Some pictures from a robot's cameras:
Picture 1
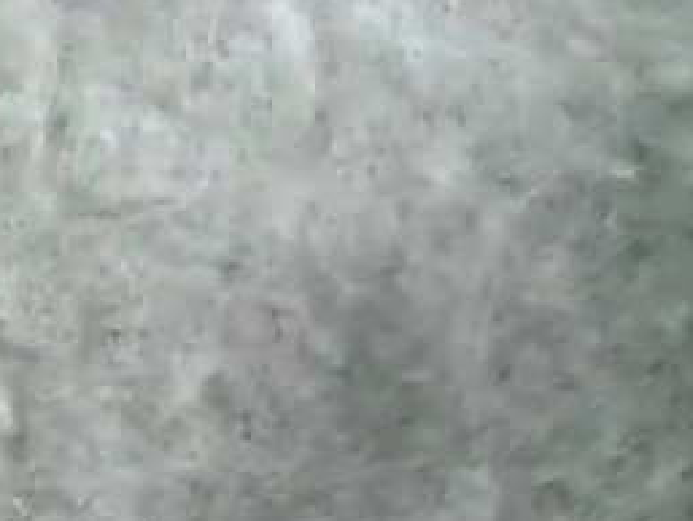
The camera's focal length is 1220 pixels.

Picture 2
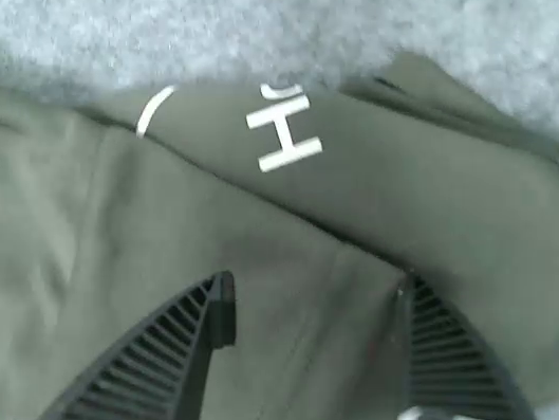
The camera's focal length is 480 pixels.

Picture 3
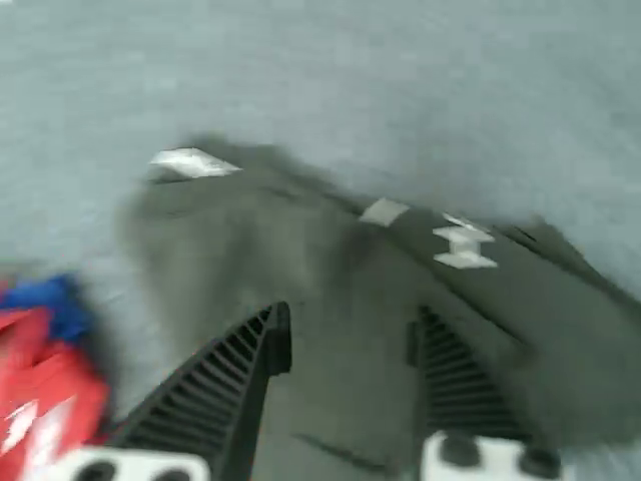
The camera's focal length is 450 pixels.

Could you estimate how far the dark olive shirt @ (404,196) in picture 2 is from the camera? 160mm
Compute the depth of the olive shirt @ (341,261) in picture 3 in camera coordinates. 202mm
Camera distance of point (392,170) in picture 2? 160mm
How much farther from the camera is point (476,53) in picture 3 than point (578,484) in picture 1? 51mm
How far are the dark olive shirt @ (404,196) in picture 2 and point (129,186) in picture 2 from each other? 94mm
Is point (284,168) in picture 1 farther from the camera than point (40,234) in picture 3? no
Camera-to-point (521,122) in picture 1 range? 156mm
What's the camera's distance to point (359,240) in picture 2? 164mm
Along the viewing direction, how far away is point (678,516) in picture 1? 164mm
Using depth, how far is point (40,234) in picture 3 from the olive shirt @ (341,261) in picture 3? 145mm
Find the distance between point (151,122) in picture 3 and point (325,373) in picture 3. 142mm
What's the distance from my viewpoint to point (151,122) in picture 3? 219mm
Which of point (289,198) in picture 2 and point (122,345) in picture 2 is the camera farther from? point (289,198) in picture 2
